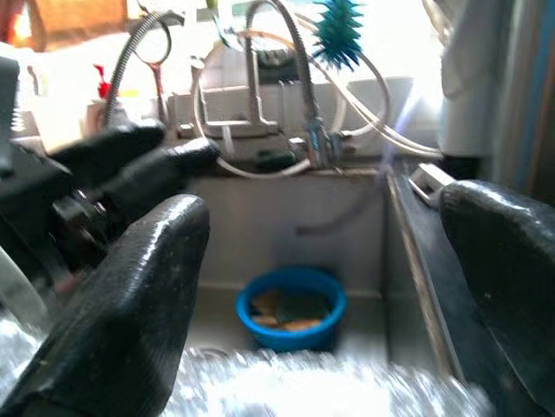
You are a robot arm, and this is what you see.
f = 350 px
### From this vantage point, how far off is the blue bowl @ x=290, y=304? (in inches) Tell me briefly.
About 21.2 inches from the camera.

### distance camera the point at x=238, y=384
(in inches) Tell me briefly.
4.9 inches or so.

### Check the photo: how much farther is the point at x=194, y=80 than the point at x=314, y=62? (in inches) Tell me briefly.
Around 6.7 inches, I think.

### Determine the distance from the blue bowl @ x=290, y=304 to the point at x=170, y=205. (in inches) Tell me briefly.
Roughly 19.1 inches in a straight line.

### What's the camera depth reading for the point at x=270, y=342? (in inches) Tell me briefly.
18.1 inches.

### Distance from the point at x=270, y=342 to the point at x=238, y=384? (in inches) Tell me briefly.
Around 14.0 inches, point to point.

